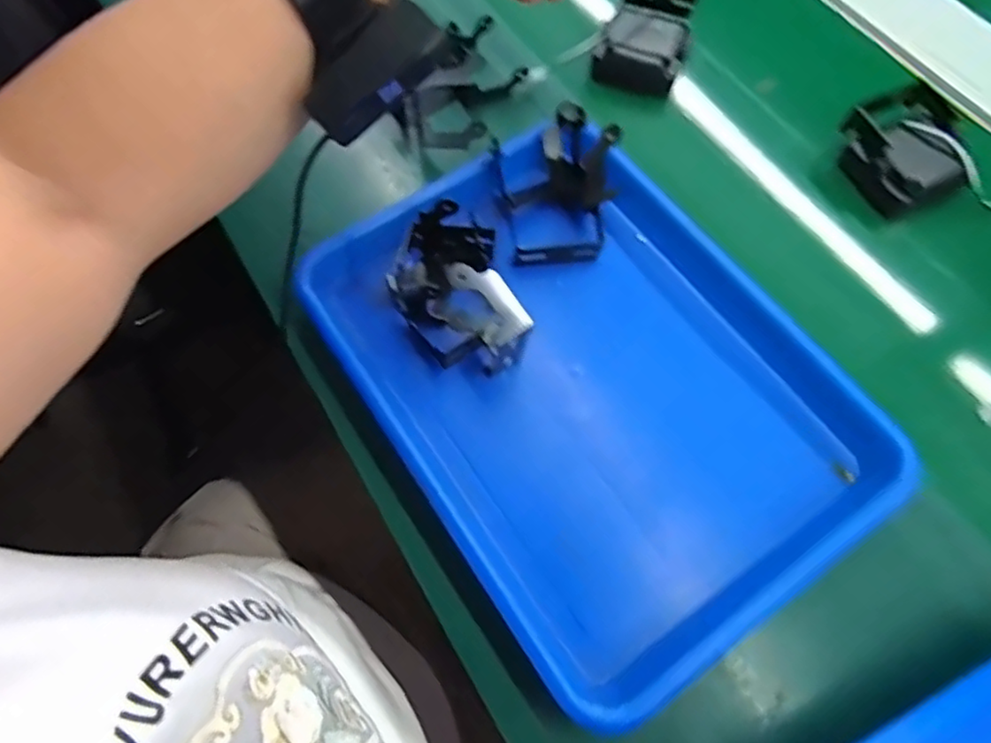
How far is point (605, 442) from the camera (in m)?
0.377
